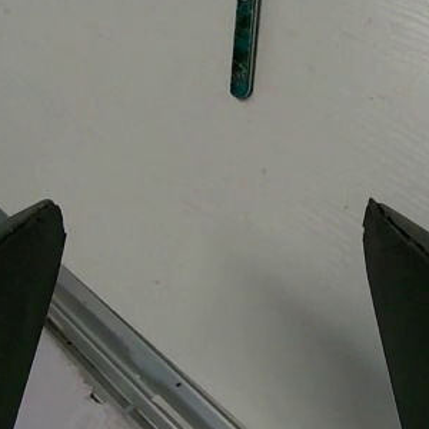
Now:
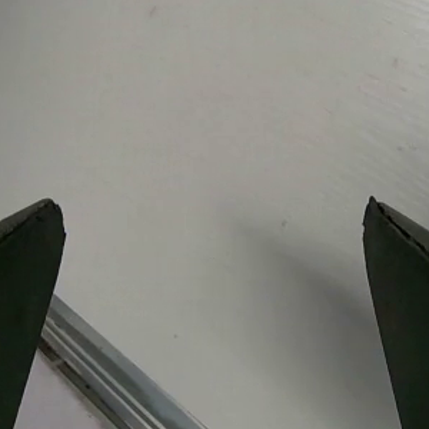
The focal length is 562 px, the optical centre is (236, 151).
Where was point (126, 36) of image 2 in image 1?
[129, 5]
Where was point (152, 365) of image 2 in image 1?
[133, 316]
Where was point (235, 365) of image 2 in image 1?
[212, 312]
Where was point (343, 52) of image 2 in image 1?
[326, 15]
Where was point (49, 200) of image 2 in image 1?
on the gripper
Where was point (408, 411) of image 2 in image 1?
on the gripper
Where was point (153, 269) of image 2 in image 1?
[140, 222]
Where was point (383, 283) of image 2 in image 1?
on the gripper
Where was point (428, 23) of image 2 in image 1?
out of view
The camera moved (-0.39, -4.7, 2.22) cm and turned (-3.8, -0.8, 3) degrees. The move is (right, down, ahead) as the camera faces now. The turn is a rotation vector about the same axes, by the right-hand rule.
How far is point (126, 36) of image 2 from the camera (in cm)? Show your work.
Match in image 1: (129, 5)
Lens distortion: small
With the camera's turn undone = (129, 5) rotated by (3.8, 0.8, -3) degrees = (127, -29)
Shift in y = -29 − 36 = -65 px
Pixels from centre = -29 − 151 = -180 px
Depth = (focal length × move down − pixels from centre × move ahead) ÷ shift = (562 × (-4.7) − (-180) × 2.22) ÷ (-65) = (-2641.4 − (-399.6)) ÷ (-65) = -2241.8 ÷ (-65) = 34.5 cm
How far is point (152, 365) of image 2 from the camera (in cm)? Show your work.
Match in image 1: (133, 316)
Lens distortion: small
With the camera's turn undone = (133, 316) rotated by (3.8, 0.8, -3) degrees = (150, 281)
Shift in y = 281 − 365 = -84 px
Pixels from centre = 281 − 151 = 130 px
Depth = (focal length × move down − pixels from centre × move ahead) ÷ shift = (562 × (-4.7) − 130 × 2.22) ÷ (-84) = (-2641.4 − 288.6) ÷ (-84) = -2930 ÷ (-84) = 34.9 cm
